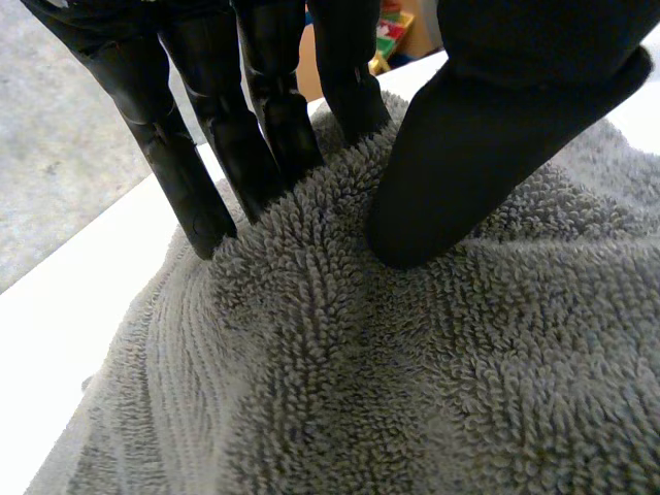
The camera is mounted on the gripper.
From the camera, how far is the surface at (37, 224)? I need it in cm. It's roughly 65.5 cm from the lens.
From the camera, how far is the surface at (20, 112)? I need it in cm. It's roughly 65.5 cm from the lens.
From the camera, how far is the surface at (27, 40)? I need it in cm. It's roughly 68.1 cm from the lens.
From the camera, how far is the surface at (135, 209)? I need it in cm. It's roughly 63.1 cm from the lens.
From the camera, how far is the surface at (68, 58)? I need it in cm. It's roughly 73.5 cm from the lens.
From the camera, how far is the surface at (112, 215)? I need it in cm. It's roughly 68.7 cm from the lens.
